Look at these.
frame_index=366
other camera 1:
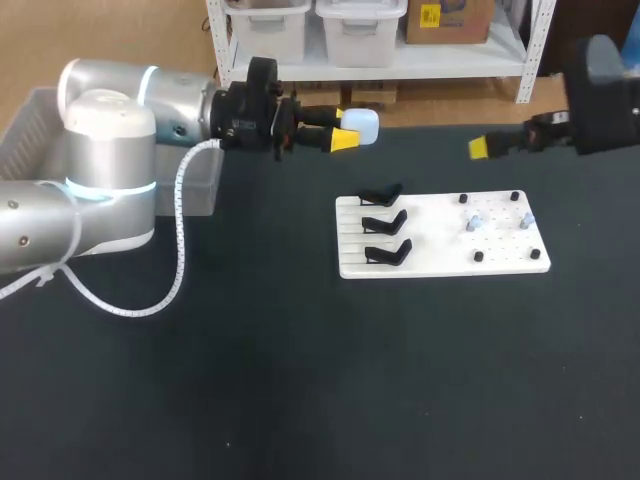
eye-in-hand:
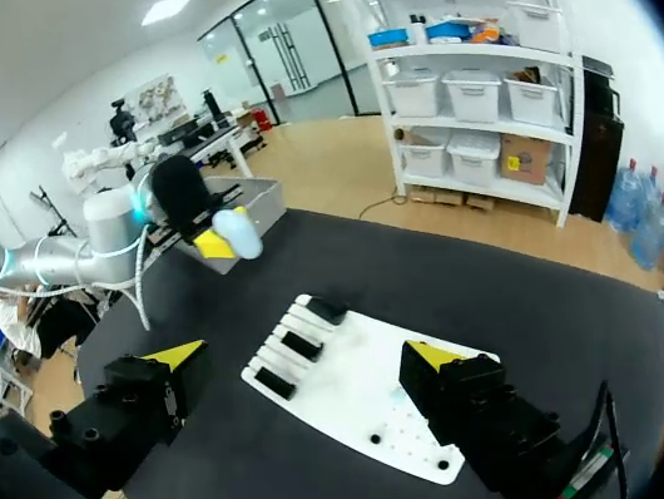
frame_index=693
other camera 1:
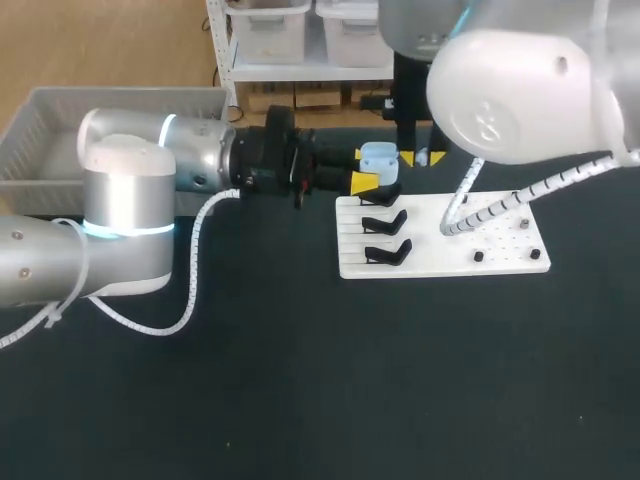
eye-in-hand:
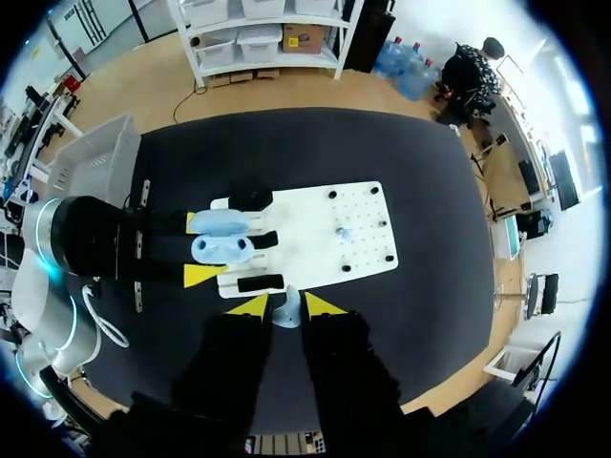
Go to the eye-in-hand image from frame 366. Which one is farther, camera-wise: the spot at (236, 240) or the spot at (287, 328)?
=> The spot at (287, 328).
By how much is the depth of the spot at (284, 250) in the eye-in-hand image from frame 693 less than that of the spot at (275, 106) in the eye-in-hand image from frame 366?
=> 3.71 m.
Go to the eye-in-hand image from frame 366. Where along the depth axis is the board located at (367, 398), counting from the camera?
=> Approx. 0.26 m.
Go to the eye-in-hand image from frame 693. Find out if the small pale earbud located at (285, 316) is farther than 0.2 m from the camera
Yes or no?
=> No.
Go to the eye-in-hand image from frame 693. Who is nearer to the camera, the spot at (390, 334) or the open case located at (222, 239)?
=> The open case located at (222, 239).
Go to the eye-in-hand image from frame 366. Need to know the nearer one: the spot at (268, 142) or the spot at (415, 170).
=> The spot at (415, 170).
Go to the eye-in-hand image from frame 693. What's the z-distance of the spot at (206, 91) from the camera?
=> Approx. 1.26 m.
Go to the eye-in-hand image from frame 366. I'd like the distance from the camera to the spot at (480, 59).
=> Approx. 1.15 m.
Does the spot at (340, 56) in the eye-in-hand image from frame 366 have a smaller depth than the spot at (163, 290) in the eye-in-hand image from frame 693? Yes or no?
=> No.
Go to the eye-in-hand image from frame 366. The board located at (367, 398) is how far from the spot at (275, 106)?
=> Approx. 4.68 m.
